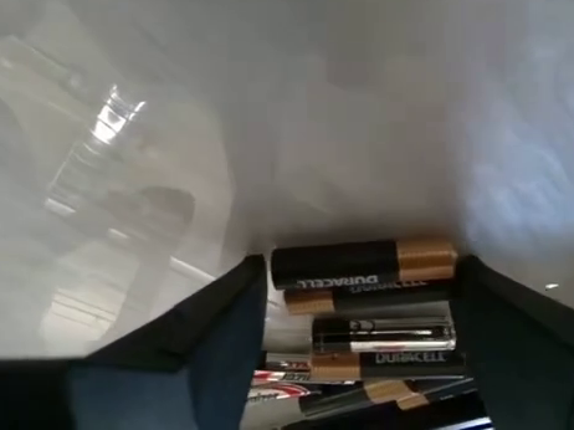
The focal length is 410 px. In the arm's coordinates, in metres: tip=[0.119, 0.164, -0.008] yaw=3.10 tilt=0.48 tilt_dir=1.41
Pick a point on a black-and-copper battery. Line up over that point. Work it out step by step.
Black-and-copper battery: pixel (363, 265)
Going straight down, the gripper lands at: (363, 274)
Offset right in the image ≈ -0.002 m
Offset up in the image ≈ 0.015 m
Image right, in the arm's axes = (cos(yaw), sin(yaw)) = (cos(3.10), sin(3.10)) = (-0.999, 0.042)
Image up, in the arm's axes = (-sin(yaw), cos(yaw)) = (-0.042, -0.999)
Move = offset right × image right + offset up × image up = -0.002 × (-0.999, 0.042) + 0.015 × (-0.042, -0.999) = (0.001, -0.015) m
New position = tip + move = (0.119, 0.164) + (0.001, -0.015) = (0.120, 0.149) m
Distance to move = √(0.001² + (-0.015)²) = 0.015 m
Lined up to begin with (within 0.02 m)? 0.015 < 0.02, so yes
